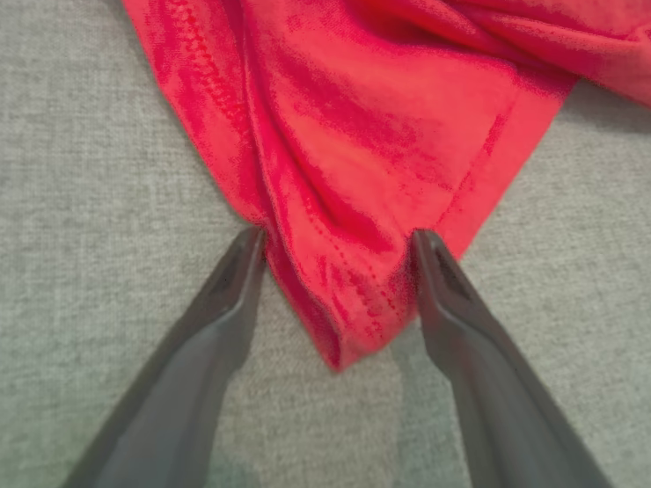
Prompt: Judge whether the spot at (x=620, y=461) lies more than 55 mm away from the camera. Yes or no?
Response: yes

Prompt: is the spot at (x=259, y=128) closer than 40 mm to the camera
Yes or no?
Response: no

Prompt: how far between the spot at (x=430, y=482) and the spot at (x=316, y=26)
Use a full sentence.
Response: The Euclidean distance from the spot at (x=430, y=482) to the spot at (x=316, y=26) measures 112 mm.

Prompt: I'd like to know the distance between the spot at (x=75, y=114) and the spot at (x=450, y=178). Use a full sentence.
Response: The 3D distance between the spot at (x=75, y=114) and the spot at (x=450, y=178) comes to 93 mm.

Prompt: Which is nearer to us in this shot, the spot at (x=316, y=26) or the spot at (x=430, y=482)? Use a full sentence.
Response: Of the spot at (x=316, y=26) and the spot at (x=430, y=482), the camera is closer to the spot at (x=430, y=482).

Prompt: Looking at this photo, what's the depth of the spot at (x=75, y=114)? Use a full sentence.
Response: From the lens, the spot at (x=75, y=114) is about 94 mm away.

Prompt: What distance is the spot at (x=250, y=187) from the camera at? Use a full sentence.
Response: The depth of the spot at (x=250, y=187) is 100 mm.

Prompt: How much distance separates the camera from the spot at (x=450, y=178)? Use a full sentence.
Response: The spot at (x=450, y=178) sits 115 mm from the camera.

